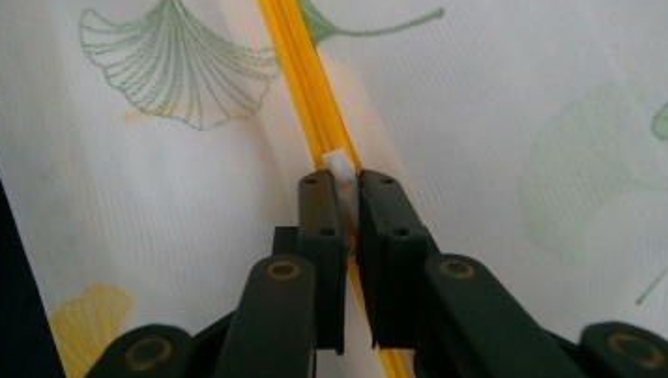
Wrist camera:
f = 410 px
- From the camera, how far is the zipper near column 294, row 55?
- 9.9 centimeters
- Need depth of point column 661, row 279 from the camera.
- 11.5 centimeters
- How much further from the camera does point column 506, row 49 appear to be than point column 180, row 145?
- 2.9 centimeters
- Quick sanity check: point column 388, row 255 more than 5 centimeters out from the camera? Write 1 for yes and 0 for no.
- 1
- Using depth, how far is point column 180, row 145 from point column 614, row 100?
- 13.4 centimeters
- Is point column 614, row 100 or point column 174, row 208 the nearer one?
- point column 174, row 208
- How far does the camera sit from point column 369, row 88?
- 11.3 centimeters
